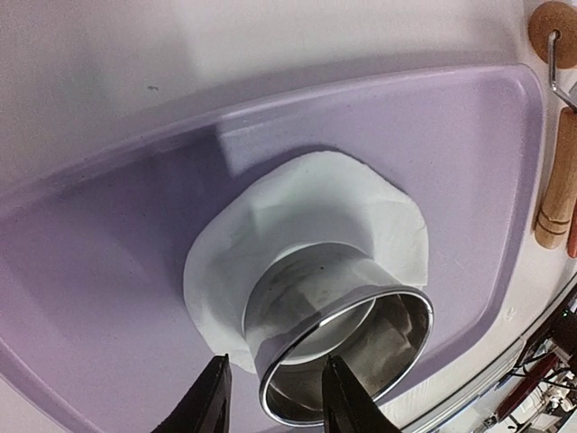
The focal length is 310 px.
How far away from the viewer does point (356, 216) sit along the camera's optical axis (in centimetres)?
12.1

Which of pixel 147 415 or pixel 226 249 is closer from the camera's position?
pixel 226 249

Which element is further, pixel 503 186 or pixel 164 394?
pixel 503 186

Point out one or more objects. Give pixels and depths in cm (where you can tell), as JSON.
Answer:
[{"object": "metal ring cutter", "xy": [315, 299]}, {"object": "purple mat", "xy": [109, 253], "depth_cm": 9.4}, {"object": "dough", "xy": [306, 193], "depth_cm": 10.9}]

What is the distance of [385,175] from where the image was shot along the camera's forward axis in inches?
4.68

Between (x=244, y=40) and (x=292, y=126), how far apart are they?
1.26 inches

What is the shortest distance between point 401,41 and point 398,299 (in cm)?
10.2

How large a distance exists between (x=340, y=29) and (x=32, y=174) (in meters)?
0.112

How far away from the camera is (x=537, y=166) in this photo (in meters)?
0.145

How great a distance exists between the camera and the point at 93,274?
3.72 inches

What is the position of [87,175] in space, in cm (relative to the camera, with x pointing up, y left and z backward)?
(1.1, 6.0, -8.2)

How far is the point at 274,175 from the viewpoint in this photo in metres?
0.100

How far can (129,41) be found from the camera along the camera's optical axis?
0.236 feet

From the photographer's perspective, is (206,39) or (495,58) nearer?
(206,39)

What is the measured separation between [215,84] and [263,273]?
0.069 m

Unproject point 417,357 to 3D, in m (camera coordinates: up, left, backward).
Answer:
(-0.062, -0.058, -0.110)

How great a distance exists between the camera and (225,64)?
84mm

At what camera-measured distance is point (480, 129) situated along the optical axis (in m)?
0.128
